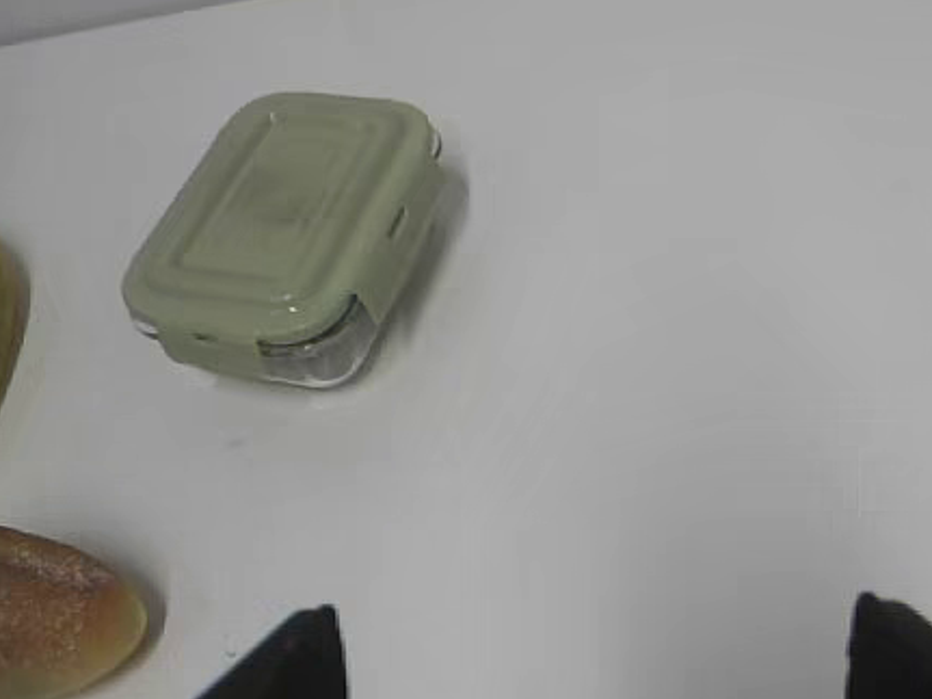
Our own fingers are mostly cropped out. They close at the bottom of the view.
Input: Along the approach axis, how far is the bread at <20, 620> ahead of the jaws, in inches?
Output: 8 inches.
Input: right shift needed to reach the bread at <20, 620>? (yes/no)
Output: no
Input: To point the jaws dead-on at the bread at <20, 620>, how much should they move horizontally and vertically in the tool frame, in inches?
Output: 7 inches to the left; 5 inches down.
